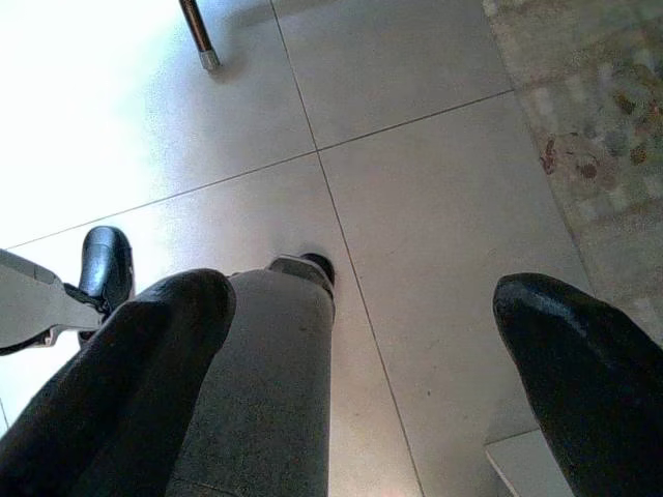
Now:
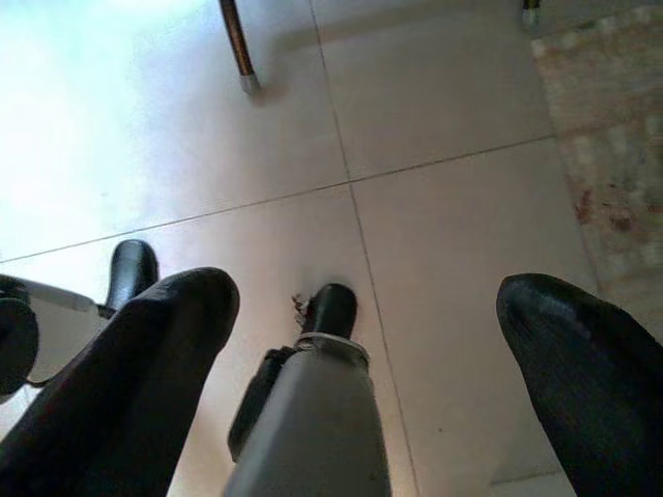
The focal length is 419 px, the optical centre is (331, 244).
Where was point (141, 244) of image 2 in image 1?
[112, 230]
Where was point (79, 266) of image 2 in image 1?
[50, 258]
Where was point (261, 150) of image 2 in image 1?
[226, 126]
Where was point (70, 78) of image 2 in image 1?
[29, 70]
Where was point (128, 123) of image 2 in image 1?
[91, 110]
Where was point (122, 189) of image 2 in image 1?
[90, 177]
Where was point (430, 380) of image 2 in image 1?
[414, 341]
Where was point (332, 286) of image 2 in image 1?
[307, 256]
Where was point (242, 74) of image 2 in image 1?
[201, 50]
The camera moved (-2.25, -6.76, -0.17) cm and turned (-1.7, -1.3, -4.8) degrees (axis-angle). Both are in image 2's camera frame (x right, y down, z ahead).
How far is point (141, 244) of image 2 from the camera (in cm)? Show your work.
Match in image 1: (112, 230)
Lens distortion: small
Corrected for the turn = (112, 230) rotated by (1.7, 1.3, 4.8) degrees = (126, 200)
Parallax in y = 200 - 244 = -44 px
Pixels from centre = 200 - 244 = -44 px
Depth = (focal length * move down - pixels from centre * move ahead) / parallax = (419 * (-6.76) - (-44) * (-0.17)) / (-44) = (-2832.44 - 7.48) / (-44) = -2839.92 / (-44) = 64.5 cm
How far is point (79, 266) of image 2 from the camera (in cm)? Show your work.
Match in image 1: (50, 258)
Lens distortion: small
Corrected for the turn = (50, 258) rotated by (1.7, 1.3, 4.8) degrees = (64, 223)
Parallax in y = 223 - 266 = -43 px
Pixels from centre = 223 - 244 = -21 px
Depth = (focal length * move down - pixels from centre * move ahead) / parallax = (419 * (-6.76) - (-21) * (-0.17)) / (-43) = (-2832.44 - 3.57) / (-43) = -2836.01 / (-43) = 66.0 cm
